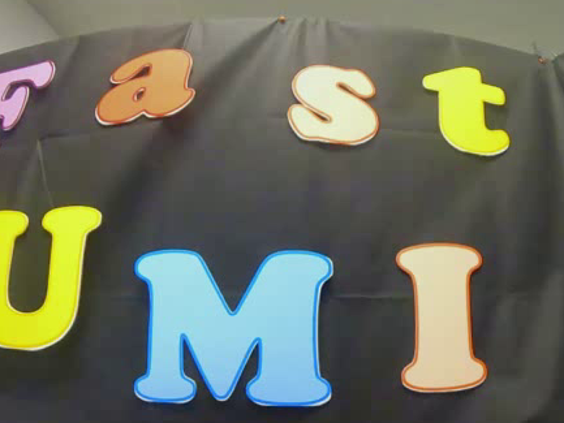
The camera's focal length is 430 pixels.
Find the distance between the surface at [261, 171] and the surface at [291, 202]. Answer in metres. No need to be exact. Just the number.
0.09

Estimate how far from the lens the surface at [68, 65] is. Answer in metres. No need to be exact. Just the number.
0.87

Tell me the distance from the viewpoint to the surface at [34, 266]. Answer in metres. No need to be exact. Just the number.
0.69

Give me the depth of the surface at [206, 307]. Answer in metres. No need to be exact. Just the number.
0.66

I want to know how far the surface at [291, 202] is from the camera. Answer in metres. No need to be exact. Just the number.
0.73

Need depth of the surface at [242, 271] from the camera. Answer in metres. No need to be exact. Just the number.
0.68

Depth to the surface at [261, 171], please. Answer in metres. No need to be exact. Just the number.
0.75

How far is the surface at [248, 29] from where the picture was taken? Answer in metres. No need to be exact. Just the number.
0.91

